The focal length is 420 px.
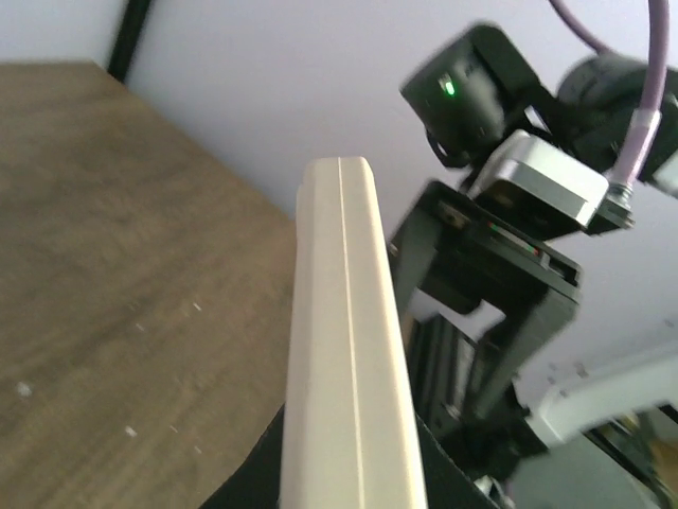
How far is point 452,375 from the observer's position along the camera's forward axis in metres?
0.660

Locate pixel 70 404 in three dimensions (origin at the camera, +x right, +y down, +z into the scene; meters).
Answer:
(-0.219, 0.118, 0.330)

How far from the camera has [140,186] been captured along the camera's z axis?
553 millimetres

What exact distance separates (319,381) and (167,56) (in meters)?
0.812

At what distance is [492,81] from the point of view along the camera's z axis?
0.829 ft

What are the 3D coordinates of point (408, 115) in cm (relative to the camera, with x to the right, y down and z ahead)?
(10.2, -22.3, 64.7)

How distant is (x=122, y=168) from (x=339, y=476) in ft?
1.982

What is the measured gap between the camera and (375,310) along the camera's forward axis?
7.5 centimetres

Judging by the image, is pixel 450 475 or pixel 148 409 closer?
pixel 450 475

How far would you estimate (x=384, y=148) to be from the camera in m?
0.680

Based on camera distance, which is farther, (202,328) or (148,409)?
(202,328)

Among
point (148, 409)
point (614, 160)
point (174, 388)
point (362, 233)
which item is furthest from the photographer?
point (174, 388)

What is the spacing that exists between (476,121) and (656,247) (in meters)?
0.546

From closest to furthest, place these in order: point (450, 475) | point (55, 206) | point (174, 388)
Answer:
point (450, 475)
point (174, 388)
point (55, 206)

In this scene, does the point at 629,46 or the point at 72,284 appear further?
the point at 629,46

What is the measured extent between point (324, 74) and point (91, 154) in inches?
14.12

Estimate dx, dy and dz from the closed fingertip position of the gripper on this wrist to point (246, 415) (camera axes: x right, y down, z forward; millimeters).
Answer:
(-97, 122, 318)

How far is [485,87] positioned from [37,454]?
1.301 feet

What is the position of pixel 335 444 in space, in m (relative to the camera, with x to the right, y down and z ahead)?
(-0.001, 0.026, 0.057)

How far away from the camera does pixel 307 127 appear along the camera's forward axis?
27.58 inches

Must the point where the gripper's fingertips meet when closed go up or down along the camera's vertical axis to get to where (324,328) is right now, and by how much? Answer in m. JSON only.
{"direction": "up", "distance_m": 0.023}

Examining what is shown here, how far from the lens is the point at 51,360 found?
34.4 centimetres

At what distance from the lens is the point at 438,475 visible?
6.0 cm

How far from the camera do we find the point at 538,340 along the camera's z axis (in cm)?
21.0

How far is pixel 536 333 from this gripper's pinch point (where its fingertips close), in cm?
15.1

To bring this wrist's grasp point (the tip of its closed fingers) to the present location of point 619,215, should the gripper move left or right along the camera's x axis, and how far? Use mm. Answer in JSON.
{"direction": "right", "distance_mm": 114}

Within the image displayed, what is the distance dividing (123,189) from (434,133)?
1.404 feet
